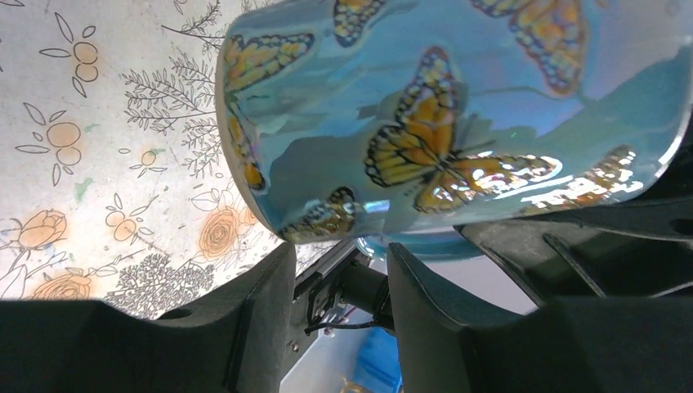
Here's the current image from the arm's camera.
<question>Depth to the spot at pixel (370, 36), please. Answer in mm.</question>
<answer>Roughly 83 mm.</answer>
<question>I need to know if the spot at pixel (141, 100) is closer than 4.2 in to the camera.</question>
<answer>No.</answer>
